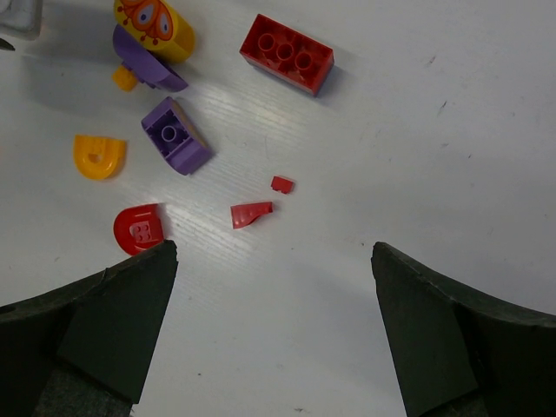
Prompt: Would a robot be mistaken if it reported that the red brick at (287, 54) appears right of the purple wedge at (175, 135) in the camera image?
Response: no

Prompt: Tapping the red brick at (287, 54) on its right side as the camera sees it: will that move the red brick at (287, 54) away from the purple wedge at (175, 135)?
Response: no

Prompt: Nudging the orange U-piece at (98, 156) sideways with fingers on its left side in the camera's view: away from the gripper or toward the gripper?
Response: toward the gripper

Prompt: Sliding a ruler held flat across the picture from its top edge downward, which of the orange U-piece at (98, 156) or the red brick at (287, 54) does the ruler reach first?
Response: the red brick

Prompt: Treating the image as a 2D array with row 0 at the bottom, is the red brick at (287, 54) in a lower-numbered row than the orange U-piece at (98, 156)?
Response: no

